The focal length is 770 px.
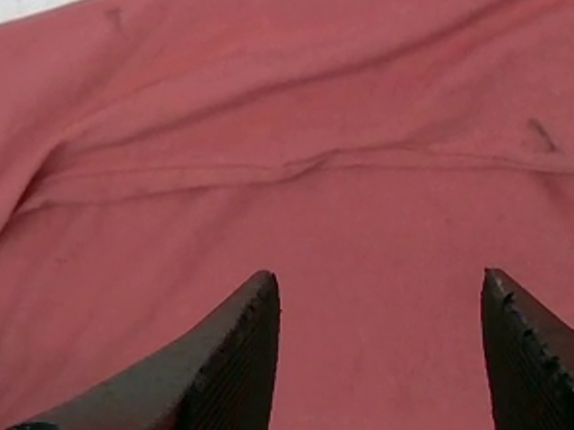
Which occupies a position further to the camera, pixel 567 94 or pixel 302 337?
pixel 302 337

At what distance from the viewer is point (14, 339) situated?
41.3cm

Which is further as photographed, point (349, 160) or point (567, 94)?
point (349, 160)

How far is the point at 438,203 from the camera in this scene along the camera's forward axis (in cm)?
34.7

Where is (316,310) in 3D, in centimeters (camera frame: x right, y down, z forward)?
(1.5, 4.5, 36.8)

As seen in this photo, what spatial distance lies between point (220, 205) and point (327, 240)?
55 mm

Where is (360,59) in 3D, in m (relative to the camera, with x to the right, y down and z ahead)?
(0.033, -0.069, 0.337)

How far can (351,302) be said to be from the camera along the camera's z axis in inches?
14.28

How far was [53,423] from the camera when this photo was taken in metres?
0.082

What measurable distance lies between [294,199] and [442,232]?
71mm

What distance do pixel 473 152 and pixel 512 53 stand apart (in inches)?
1.98

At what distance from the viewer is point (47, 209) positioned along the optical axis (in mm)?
402

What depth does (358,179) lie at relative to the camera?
14.05 inches

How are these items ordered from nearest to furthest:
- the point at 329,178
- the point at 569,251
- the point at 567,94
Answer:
the point at 567,94 < the point at 569,251 < the point at 329,178

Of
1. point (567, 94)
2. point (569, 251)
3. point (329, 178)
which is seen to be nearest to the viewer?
point (567, 94)

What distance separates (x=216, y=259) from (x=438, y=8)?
159 millimetres

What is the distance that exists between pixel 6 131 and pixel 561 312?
0.285m

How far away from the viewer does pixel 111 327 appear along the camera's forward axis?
398 mm

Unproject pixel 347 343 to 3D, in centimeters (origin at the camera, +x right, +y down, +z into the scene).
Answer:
(2.9, 6.0, 36.5)

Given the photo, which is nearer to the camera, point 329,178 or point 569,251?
point 569,251

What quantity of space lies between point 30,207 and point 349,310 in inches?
6.68

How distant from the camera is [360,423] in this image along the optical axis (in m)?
0.366

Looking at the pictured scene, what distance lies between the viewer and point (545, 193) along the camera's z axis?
1.091ft
